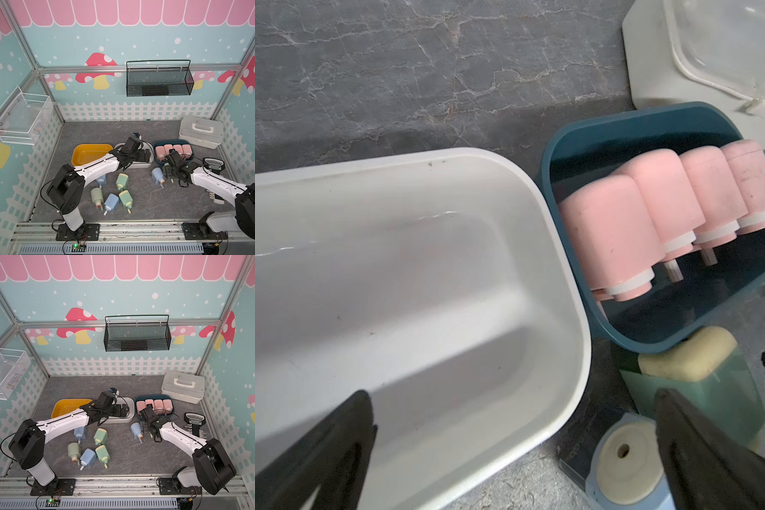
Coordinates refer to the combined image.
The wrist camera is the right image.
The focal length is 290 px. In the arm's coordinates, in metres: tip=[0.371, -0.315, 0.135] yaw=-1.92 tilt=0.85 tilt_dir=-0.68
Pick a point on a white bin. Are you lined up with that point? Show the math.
White bin: pixel (576, 317)
Going straight down, the gripper lands at: (452, 376)
Error right in the picture ≈ 0.063 m
Error up in the picture ≈ 0.035 m
Picture right, in the arm's axes = (cos(yaw), sin(yaw)) = (cos(-1.92), sin(-1.92)) = (-0.342, -0.940)
Picture up, in the arm's axes = (-sin(yaw), cos(yaw)) = (0.940, -0.342)
Move = error right · picture right + error up · picture up = 0.063 · (-0.342, -0.940) + 0.035 · (0.940, -0.342) = (0.011, -0.071) m
Goal = tip + move = (0.371, -0.315) + (0.011, -0.071) = (0.382, -0.386) m
Length of the move = √(0.011² + (-0.071)²) = 0.072 m
Lined up (within 0.02 m)? 0.072 ≥ 0.02, so no
